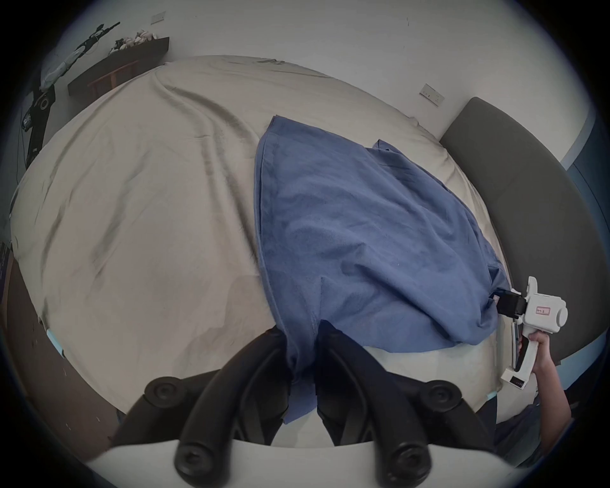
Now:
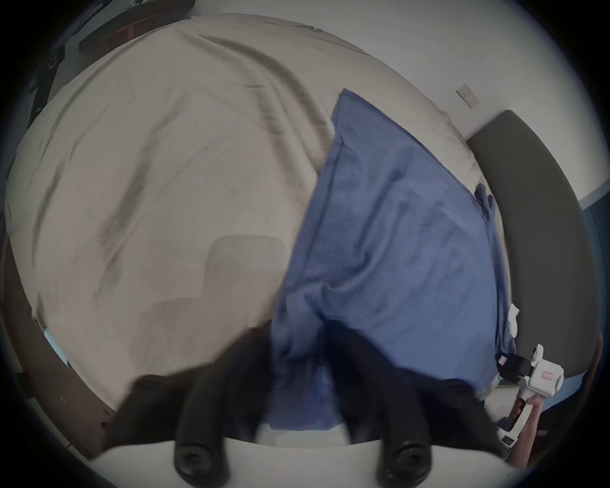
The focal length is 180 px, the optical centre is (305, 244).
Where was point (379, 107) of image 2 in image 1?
[323, 127]
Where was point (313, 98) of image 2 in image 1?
[250, 134]
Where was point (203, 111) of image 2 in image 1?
[161, 162]
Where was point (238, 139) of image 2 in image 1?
[184, 182]
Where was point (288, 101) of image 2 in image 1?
[227, 142]
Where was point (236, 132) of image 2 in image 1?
[183, 177]
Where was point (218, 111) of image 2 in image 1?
[172, 161]
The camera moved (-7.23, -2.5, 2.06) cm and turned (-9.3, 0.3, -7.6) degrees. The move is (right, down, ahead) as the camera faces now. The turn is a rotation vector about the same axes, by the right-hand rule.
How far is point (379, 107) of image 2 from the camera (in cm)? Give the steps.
Match in image 1: (323, 127)
Lens distortion: too large to triangulate
Estimated depth ≈ 27.0 cm
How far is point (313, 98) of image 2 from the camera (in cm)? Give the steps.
Match in image 1: (250, 134)
Lens distortion: too large to triangulate
Estimated depth ≈ 19.0 cm
